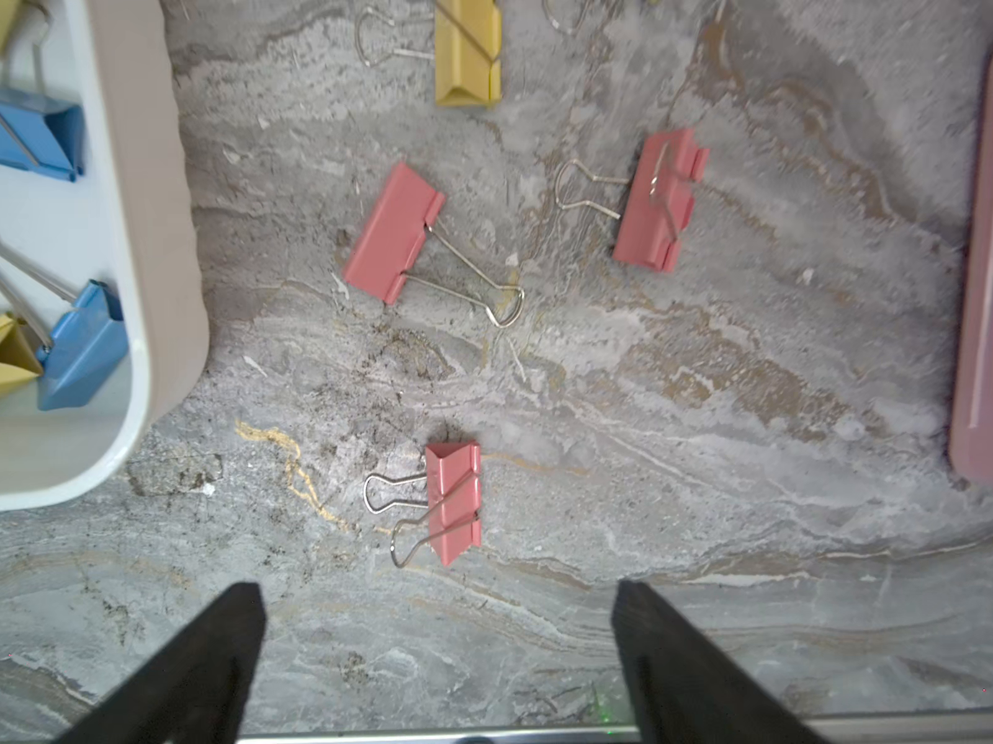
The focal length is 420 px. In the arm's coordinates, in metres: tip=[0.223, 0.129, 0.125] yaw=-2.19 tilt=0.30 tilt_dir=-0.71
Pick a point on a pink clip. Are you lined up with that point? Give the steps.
Pink clip: at (452, 502)
Where the gripper would land: (437, 436)
Error right in the image: about 0.007 m
Error up in the image: about -0.027 m
Image right, in the arm's axes = (cos(yaw), sin(yaw)) = (cos(-2.19), sin(-2.19)) = (-0.580, -0.814)
Image up, in the arm's axes = (-sin(yaw), cos(yaw)) = (0.814, -0.580)
Move = error right * image right + error up * image up = 0.007 * (-0.580, -0.814) + (-0.027) * (0.814, -0.580) = (-0.026, 0.010) m
New position = tip + move = (0.223, 0.129) + (-0.026, 0.010) = (0.197, 0.139) m
Length of the move = sqrt((-0.026)^2 + 0.010^2) = 0.028 m
Lined up (within 0.02 m)? 0.028 >= 0.02, so no
